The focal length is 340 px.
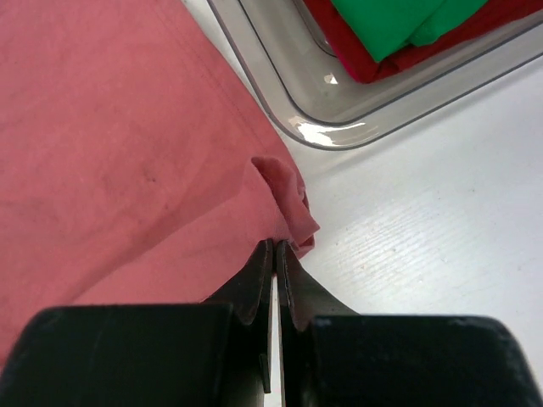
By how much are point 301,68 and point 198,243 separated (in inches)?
6.19

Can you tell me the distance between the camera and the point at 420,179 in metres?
0.26

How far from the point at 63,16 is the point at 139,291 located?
0.23m

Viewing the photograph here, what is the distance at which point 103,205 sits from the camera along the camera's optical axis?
0.27 metres

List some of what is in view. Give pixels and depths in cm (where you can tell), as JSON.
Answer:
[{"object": "clear plastic bin", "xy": [280, 94]}, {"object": "red t-shirt", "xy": [356, 47], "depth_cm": 20.5}]

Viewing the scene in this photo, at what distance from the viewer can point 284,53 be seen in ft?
0.83

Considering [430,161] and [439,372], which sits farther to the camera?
[430,161]

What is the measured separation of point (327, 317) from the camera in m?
0.03

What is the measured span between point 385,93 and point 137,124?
0.20 metres

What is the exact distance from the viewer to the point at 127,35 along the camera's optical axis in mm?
260

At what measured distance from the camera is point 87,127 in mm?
265

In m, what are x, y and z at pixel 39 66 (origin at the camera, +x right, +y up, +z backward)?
(-0.190, 0.114, -0.263)

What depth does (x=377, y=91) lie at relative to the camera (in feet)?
0.82

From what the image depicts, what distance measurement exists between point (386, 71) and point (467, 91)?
7.7 centimetres

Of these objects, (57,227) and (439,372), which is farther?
(57,227)

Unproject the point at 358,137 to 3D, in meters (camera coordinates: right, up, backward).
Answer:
(0.061, 0.054, -0.256)

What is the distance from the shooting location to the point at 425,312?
0.26 meters
